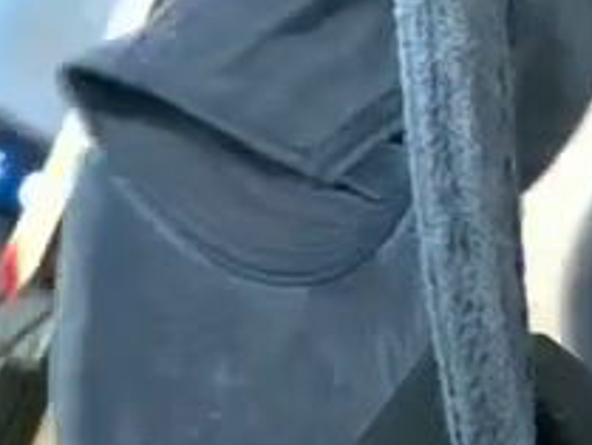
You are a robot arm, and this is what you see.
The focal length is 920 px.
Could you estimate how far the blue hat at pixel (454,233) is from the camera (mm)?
About 76 millimetres.
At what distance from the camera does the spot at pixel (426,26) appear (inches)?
It's about 3.0 inches away.
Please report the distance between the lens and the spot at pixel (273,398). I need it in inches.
Roughly 6.6 inches from the viewpoint.
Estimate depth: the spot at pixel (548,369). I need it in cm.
Approximately 8.9 centimetres.
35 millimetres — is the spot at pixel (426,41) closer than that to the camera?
No.
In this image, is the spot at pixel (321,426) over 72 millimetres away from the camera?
Yes.
